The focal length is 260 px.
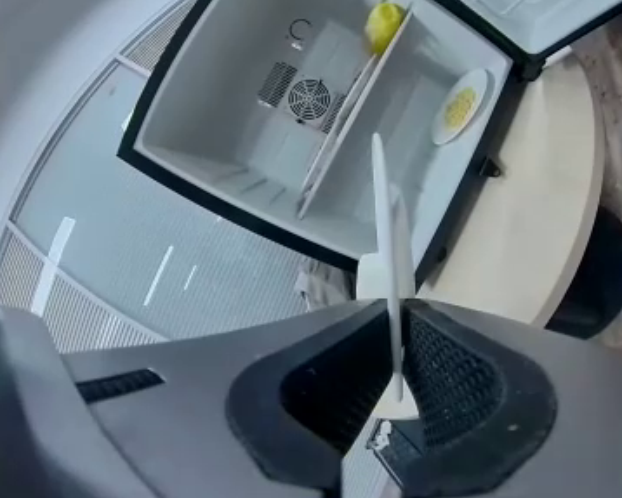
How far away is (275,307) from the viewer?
1.347m

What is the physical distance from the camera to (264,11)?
35.2 centimetres

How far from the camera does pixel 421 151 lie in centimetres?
45.3

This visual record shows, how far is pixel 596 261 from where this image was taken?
0.563 meters

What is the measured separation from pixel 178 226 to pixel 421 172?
117.4cm

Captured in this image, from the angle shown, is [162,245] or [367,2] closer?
[367,2]

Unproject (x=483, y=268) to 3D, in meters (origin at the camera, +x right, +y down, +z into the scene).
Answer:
(0.209, 0.035, 0.286)

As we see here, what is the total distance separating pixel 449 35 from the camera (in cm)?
26.9

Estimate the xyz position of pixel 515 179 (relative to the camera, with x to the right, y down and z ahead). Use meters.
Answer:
(0.258, -0.078, 0.261)

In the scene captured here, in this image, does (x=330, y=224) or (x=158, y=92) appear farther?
(x=330, y=224)

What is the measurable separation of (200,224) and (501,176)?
1246mm

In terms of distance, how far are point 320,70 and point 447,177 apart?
13.18 inches

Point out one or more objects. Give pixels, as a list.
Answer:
- plate (383, 242)

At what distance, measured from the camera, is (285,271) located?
1316 millimetres

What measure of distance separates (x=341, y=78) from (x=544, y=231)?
0.454 m

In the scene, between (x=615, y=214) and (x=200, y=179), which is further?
(x=615, y=214)

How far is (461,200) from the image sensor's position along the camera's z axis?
0.327 meters

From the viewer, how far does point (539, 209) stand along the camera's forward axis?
8.43 inches
